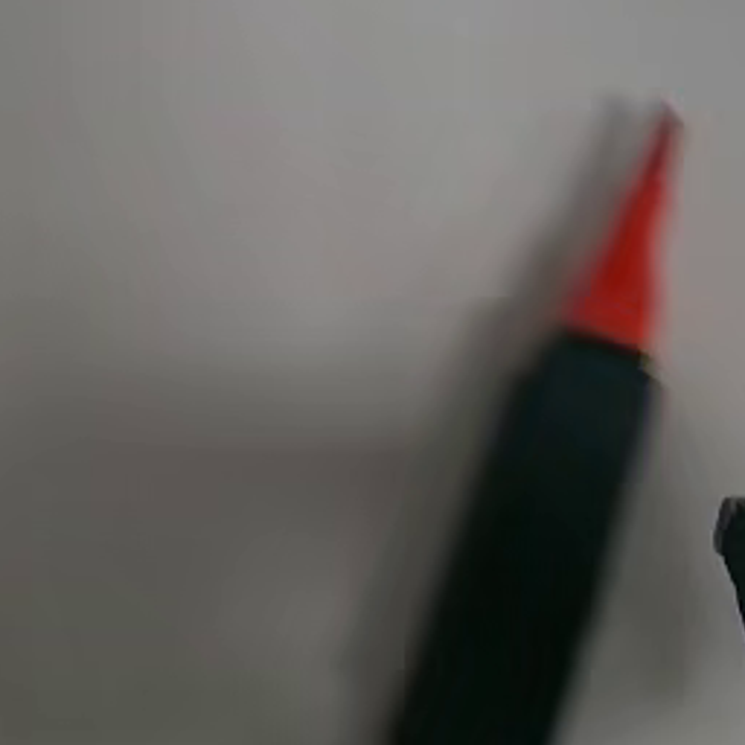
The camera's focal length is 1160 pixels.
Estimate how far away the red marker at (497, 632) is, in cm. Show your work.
Real size ≈ 1.5 cm
Edges: (428, 611), (578, 658)
Size in the image = √((578 − 428)² + (658 − 611)²) = 157 px
Distance = focal length × real size / size in the image = 1160 × 1.5 / 157 = 11.1 cm
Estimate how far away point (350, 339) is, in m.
0.121
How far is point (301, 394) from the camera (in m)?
0.119
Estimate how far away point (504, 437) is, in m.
0.116
